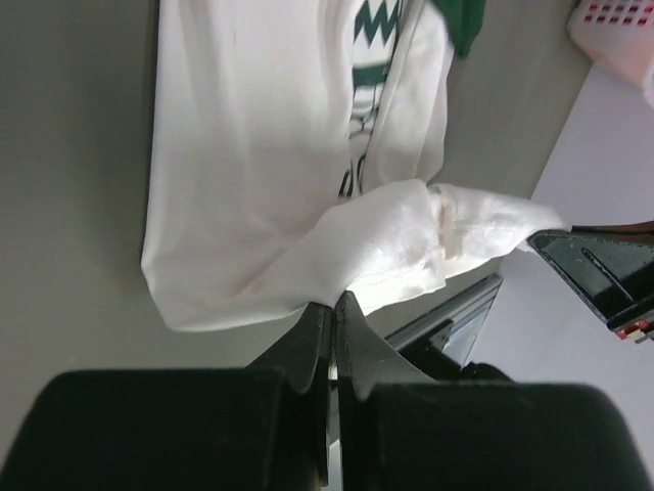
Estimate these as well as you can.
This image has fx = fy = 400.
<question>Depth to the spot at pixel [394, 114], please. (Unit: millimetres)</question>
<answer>about 296mm</answer>
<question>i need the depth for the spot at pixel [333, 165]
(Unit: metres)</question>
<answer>about 0.278m</answer>
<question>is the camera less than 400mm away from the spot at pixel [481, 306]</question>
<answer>nope</answer>
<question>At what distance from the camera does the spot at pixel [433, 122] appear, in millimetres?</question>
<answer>about 327mm</answer>
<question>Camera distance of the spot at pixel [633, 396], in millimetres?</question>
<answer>about 657mm</answer>
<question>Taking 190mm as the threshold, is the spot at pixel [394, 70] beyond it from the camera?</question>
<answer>yep</answer>
